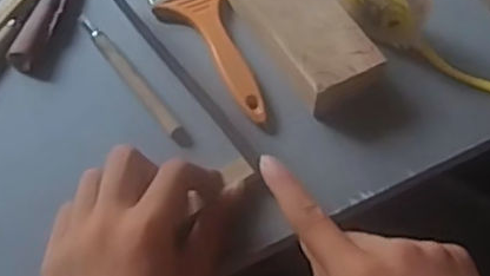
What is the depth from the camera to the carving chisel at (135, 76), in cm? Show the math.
Edges: (80, 16), (189, 146)
Real size across the view: about 12.1 cm
Size in pixels = sqrt((189 - 80)^2 + (146 - 16)^2) = 170 px
Focal length: about 730 px
Depth = focal length * real size / size in pixels = 730 * 12.1 / 170 = 52.0 cm
